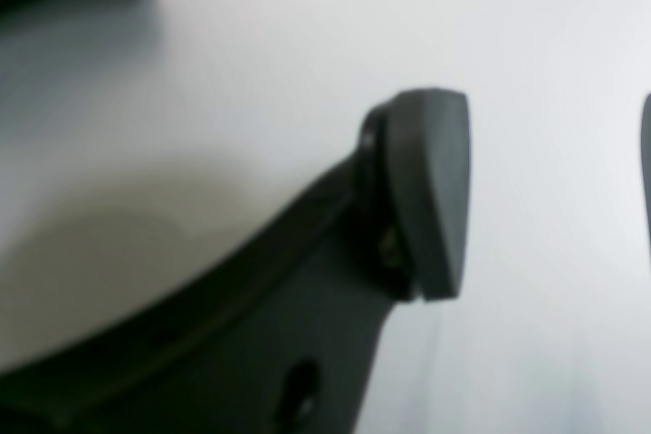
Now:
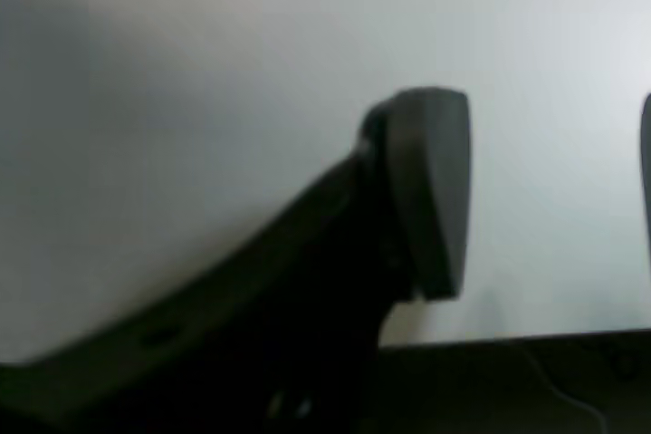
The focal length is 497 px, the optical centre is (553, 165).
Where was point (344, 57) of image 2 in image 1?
[504, 219]
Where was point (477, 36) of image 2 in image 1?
[619, 224]
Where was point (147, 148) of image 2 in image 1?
hidden
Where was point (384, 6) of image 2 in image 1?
[549, 180]
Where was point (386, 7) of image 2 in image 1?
[550, 181]
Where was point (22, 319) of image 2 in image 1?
hidden
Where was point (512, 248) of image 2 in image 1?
out of view
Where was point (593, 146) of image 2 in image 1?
out of view
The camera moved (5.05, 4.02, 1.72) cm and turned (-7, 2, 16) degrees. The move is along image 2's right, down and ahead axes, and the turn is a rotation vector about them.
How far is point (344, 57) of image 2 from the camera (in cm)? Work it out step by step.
Same point in image 1: (504, 219)
Lens distortion: small
With the camera's turn undone = (504, 219) rotated by (7, -2, -16) degrees = (495, 173)
Disparity in x = 495 - 344 = 151 px
Pixels from centre = 495 - 553 = -58 px
Depth = (focal length * move right - pixels from centre * move ahead) / disparity = (497 * 5.05 - (-58) * 1.72) / 151 = (2509.85 - (-99.76)) / 151 = 2609.61 / 151 = 17.3 cm
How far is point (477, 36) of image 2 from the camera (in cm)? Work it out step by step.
Same point in image 1: (619, 224)
Lens distortion: small
With the camera's turn undone = (619, 224) rotated by (7, -2, -16) degrees = (607, 146)
Disparity in x = 607 - 477 = 130 px
Pixels from centre = 607 - 553 = 54 px
Depth = (focal length * move right - pixels from centre * move ahead) / disparity = (497 * 5.05 - 54 * 1.72) / 130 = (2509.85 - 92.88) / 130 = 2416.97 / 130 = 18.6 cm
